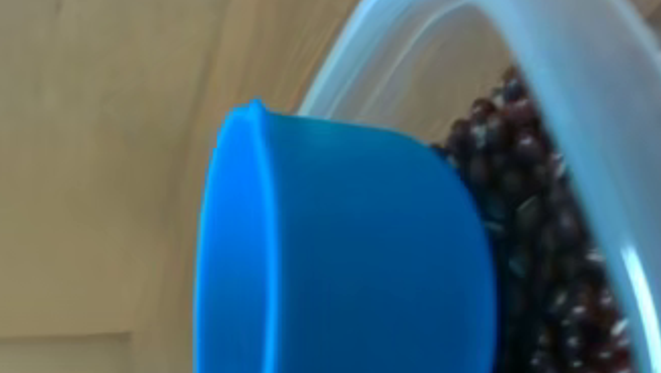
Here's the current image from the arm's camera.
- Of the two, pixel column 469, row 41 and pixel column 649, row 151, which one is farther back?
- Pixel column 469, row 41
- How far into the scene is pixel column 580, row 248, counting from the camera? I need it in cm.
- 13.1 cm
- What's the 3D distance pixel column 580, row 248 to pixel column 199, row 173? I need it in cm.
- 44.7 cm
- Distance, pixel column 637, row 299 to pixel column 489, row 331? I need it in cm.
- 5.8 cm
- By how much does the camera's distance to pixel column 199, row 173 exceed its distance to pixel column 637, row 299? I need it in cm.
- 47.1 cm
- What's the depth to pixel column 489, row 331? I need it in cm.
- 13.4 cm
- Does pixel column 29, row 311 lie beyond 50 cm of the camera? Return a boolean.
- True
